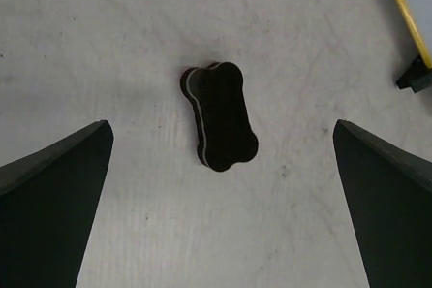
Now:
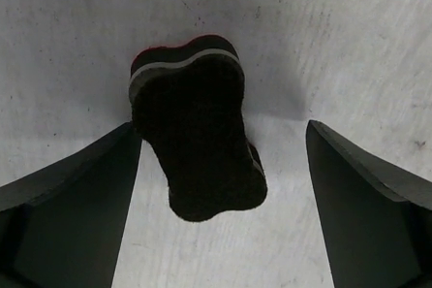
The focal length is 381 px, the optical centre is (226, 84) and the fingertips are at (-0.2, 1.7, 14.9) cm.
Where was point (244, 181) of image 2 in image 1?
[246, 139]
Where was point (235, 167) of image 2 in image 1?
[241, 129]
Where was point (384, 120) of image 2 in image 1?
[305, 114]
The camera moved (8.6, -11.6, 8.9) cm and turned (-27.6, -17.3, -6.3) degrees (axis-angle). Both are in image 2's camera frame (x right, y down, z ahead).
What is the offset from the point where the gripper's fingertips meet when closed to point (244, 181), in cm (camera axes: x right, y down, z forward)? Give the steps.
Same point in image 1: (246, 139)
Lens distortion: small
With the camera's turn undone = (246, 139) rotated by (27.6, 17.3, 6.3) degrees = (377, -45)
Disparity in y = -45 − 181 = -226 px
Pixels from centre = -45 − 84 = -129 px
Depth = (focal length × move down − pixels from centre × move ahead) / disparity = (381 × (-11.6) − (-129) × 8.9) / (-226) = (-4419.6 − (-1148.1)) / (-226) = -3271.5 / (-226) = 14.5 cm
Right of the camera = (x − centre x) × depth / focal length = (244 − 226) × 14.5 / 381 = 0.7 cm
Down from the camera = (y − centre y) × depth / focal length = (181 − 84) × 14.5 / 381 = 3.7 cm
From the fingertips = (right, down, depth) − fingertips = (0.7, 3.7, 14.5) − (-0.2, 1.7, 14.9) = (0.9, 2.0, -0.4) cm
Between the fingers? yes
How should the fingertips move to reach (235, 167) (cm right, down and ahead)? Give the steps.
Same point in image 1: (241, 129)
Lens distortion: small
With the camera's turn undone = (241, 129) rotated by (27.6, 17.3, 6.3) degrees = (374, -57)
Disparity in y = -57 − 167 = -224 px
Pixels from centre = -57 − 84 = -141 px
Depth = (focal length × move down − pixels from centre × move ahead) / disparity = (381 × (-11.6) − (-141) × 8.9) / (-224) = (-4419.6 − (-1254.9)) / (-224) = -3164.7 / (-224) = 14.1 cm
Right of the camera = (x − centre x) × depth / focal length = (235 − 226) × 14.1 / 381 = 0.3 cm
Down from the camera = (y − centre y) × depth / focal length = (167 − 84) × 14.1 / 381 = 3.1 cm
From the fingertips = (right, down, depth) − fingertips = (0.3, 3.1, 14.1) − (-0.2, 1.7, 14.9) = (0.5, 1.4, -0.8) cm
Between the fingers? yes
